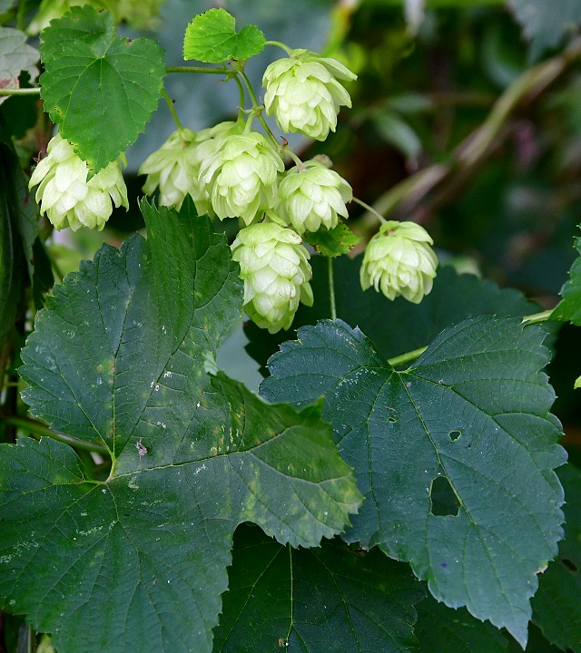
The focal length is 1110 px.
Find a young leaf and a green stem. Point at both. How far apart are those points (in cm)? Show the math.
Young leaf: pixel (443, 455), depth ~ 36.1 cm
Green stem: pixel (258, 109), depth ~ 37.6 cm
Difference across the image ~ 13.0 cm
Depth difference = 37.6 - 36.1 = 1.5 cm
Total distance = sqrt(difference across the image**2 + depth difference**2) = sqrt(13.0**2 + 1.5**2) = 13.1 cm
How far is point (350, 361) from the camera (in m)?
0.378
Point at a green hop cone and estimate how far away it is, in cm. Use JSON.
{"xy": [272, 274], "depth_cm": 36.2}
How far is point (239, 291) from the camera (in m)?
0.355
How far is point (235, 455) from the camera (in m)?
0.355
